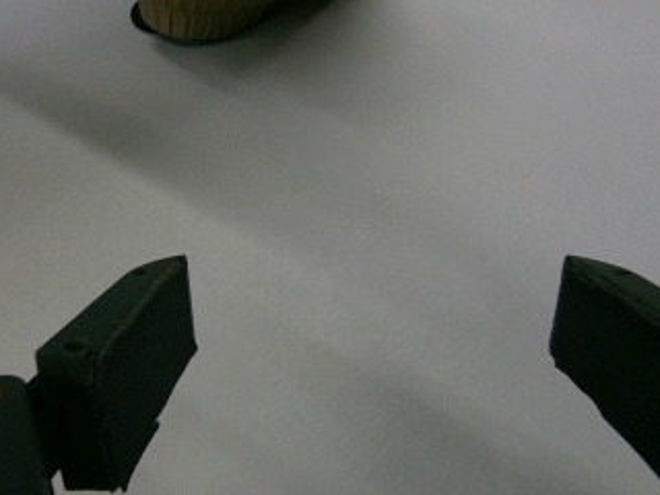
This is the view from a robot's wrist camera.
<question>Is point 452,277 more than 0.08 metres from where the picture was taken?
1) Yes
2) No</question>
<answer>1) Yes</answer>
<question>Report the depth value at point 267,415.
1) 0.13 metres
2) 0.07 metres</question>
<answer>1) 0.13 metres</answer>
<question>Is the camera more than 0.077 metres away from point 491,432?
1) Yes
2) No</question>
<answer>1) Yes</answer>
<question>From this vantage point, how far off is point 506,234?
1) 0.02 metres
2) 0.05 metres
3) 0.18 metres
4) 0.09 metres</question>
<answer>3) 0.18 metres</answer>
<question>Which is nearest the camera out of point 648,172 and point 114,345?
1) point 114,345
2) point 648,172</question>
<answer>1) point 114,345</answer>
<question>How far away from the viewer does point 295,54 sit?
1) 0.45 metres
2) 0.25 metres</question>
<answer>2) 0.25 metres</answer>
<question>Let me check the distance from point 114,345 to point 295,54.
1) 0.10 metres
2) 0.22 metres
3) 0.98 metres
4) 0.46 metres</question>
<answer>2) 0.22 metres</answer>
